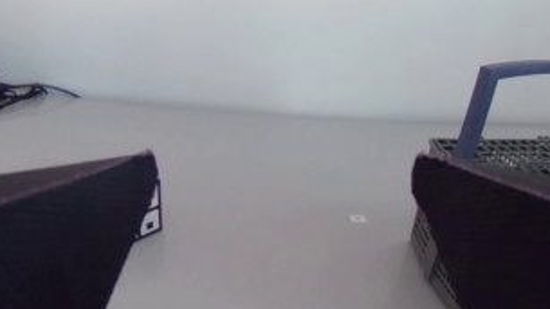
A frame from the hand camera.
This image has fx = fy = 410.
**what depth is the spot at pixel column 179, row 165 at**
560 millimeters

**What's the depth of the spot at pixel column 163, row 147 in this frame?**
610 millimeters

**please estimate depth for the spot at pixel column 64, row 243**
66 millimeters

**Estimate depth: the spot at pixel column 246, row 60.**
787 millimeters

